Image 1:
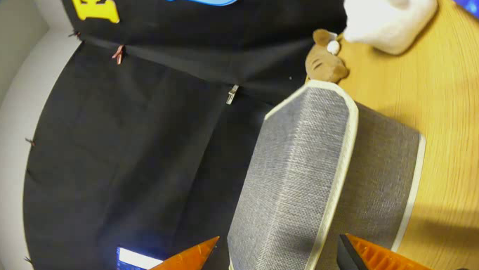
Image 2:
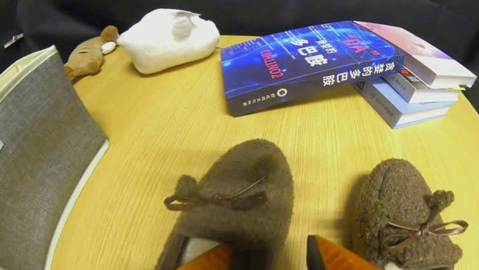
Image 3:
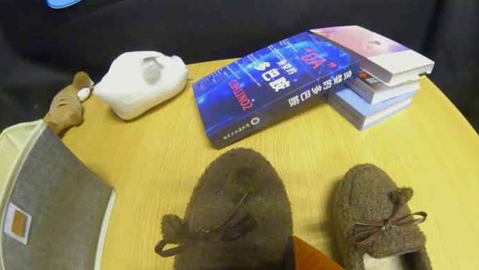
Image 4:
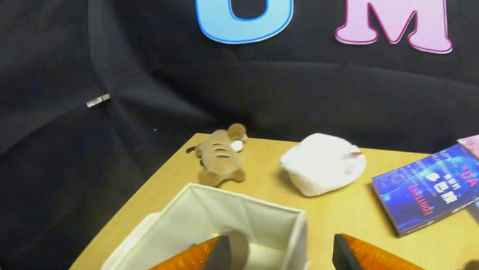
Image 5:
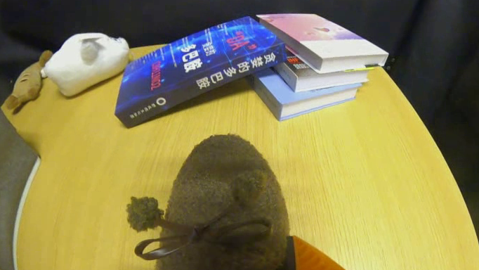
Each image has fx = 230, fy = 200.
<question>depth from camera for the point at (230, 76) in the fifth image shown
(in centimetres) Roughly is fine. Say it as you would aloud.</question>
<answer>thirty-three centimetres</answer>
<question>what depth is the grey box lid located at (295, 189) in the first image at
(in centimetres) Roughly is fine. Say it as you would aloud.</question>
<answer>eighteen centimetres</answer>
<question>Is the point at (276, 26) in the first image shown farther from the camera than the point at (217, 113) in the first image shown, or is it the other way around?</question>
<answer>the point at (217, 113) in the first image shown</answer>
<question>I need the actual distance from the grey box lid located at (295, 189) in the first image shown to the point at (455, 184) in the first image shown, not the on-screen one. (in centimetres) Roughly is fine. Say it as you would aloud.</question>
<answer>eighteen centimetres</answer>
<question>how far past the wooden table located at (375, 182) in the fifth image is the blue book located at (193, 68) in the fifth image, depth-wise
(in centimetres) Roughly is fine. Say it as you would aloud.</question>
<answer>seven centimetres</answer>
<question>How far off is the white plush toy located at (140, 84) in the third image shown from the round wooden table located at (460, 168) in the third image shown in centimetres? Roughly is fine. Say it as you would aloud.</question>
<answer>fifty-eight centimetres</answer>
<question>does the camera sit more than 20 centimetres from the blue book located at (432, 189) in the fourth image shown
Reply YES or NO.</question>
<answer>YES</answer>
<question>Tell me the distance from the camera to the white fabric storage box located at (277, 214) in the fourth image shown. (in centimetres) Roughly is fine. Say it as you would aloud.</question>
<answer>twenty-nine centimetres</answer>
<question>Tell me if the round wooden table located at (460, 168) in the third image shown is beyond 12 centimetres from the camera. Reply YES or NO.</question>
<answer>YES</answer>
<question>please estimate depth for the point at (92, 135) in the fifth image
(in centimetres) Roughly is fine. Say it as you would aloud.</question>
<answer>thirty-three centimetres</answer>
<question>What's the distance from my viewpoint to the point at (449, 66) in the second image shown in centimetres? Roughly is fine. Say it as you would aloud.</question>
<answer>twenty-six centimetres</answer>
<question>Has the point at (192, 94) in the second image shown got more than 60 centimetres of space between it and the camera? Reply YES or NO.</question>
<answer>NO</answer>
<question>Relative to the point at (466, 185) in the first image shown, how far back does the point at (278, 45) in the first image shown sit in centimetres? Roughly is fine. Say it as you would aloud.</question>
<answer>sixty-eight centimetres</answer>
